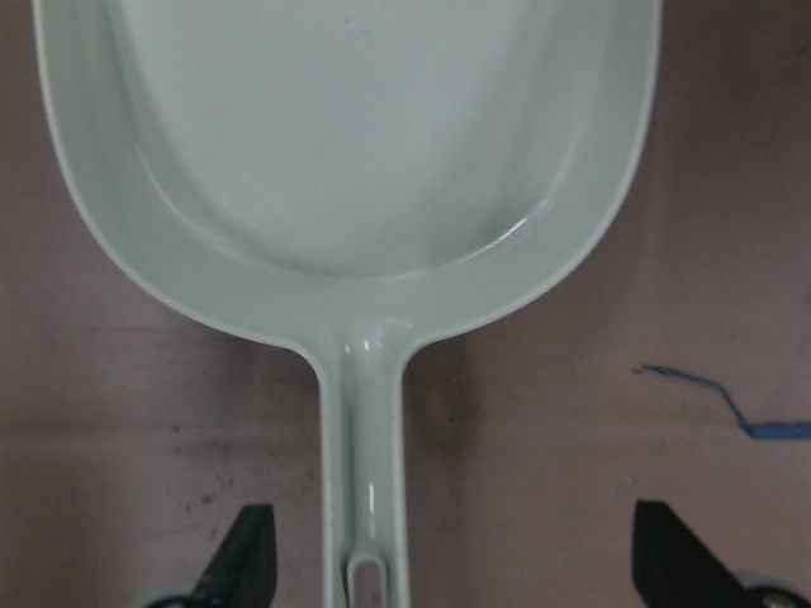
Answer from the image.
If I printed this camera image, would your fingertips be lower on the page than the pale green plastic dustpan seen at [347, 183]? yes
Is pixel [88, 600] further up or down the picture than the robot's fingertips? down
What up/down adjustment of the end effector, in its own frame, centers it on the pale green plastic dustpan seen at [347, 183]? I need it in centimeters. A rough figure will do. up 10 cm
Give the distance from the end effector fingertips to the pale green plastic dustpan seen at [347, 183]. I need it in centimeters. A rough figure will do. approx. 15 cm
